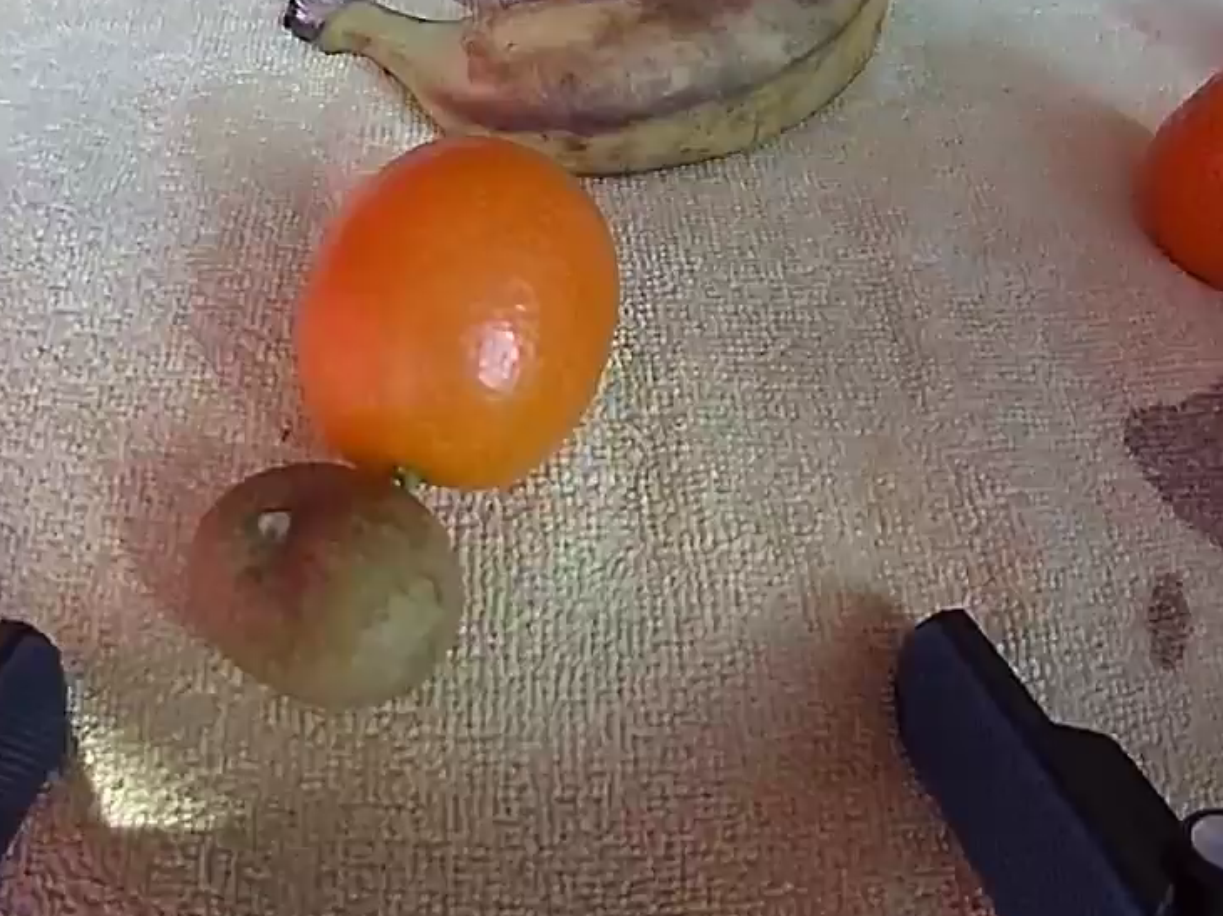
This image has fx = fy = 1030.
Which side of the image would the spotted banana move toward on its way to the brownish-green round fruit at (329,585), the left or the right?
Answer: Left
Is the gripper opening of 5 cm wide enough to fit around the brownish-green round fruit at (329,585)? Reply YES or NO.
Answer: YES
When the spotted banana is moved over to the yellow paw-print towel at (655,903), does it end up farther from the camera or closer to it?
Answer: Closer
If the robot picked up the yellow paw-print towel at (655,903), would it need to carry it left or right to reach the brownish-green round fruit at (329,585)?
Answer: Left
